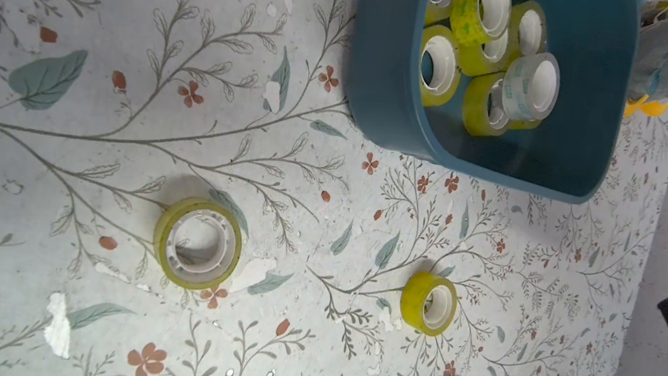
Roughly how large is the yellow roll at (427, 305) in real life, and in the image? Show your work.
Actual span: about 4.5 cm
Edges: (416, 328), (441, 277)
Apparent span = sqrt((441 - 416)^2 + (328 - 277)^2) = 57 px
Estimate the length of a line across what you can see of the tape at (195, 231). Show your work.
Actual span: about 4.6 cm
Edges: (177, 202), (218, 284)
Apparent span = sqrt((218 - 177)^2 + (284 - 202)^2) = 92 px
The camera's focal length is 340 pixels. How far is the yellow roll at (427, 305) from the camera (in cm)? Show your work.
Depth = focal length * actual span / apparent span = 340 * 4.5 / 57 = 26.8 cm
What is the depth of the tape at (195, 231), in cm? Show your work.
Depth = focal length * actual span / apparent span = 340 * 4.6 / 92 = 17.0 cm
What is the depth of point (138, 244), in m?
0.173
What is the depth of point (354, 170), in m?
0.237
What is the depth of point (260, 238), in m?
0.208
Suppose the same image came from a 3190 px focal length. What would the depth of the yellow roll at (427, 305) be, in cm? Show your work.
Depth = focal length * actual span / apparent span = 3190 * 4.5 / 57 = 251.8 cm
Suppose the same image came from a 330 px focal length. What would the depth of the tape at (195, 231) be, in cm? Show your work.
Depth = focal length * actual span / apparent span = 330 * 4.6 / 92 = 16.5 cm
